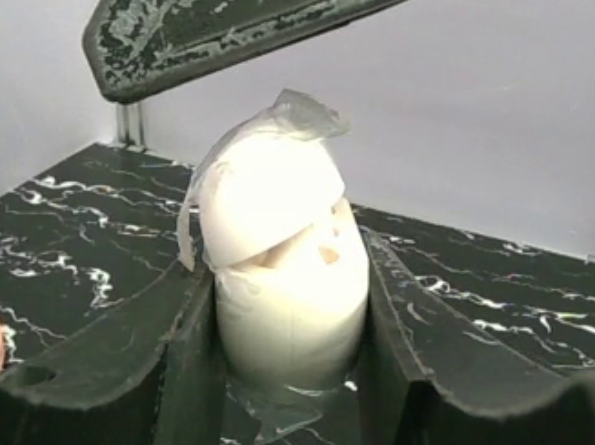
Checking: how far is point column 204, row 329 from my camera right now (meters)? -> 0.112 meters
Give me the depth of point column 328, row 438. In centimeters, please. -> 54.9 centimeters
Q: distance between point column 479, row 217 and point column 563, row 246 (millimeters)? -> 104 millimeters
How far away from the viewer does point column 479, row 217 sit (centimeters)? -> 85.1 centimeters
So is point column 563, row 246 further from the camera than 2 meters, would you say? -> No
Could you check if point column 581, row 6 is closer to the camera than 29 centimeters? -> No
